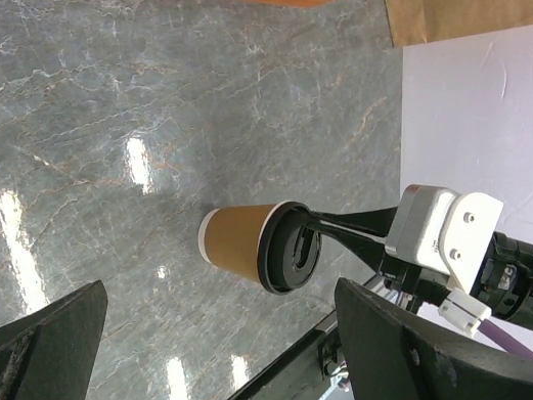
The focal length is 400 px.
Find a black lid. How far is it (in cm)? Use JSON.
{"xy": [290, 247], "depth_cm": 35.0}
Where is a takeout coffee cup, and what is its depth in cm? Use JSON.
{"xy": [262, 242], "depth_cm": 34.4}
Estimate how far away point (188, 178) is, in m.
0.402
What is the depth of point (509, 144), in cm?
73.0
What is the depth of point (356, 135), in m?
0.664
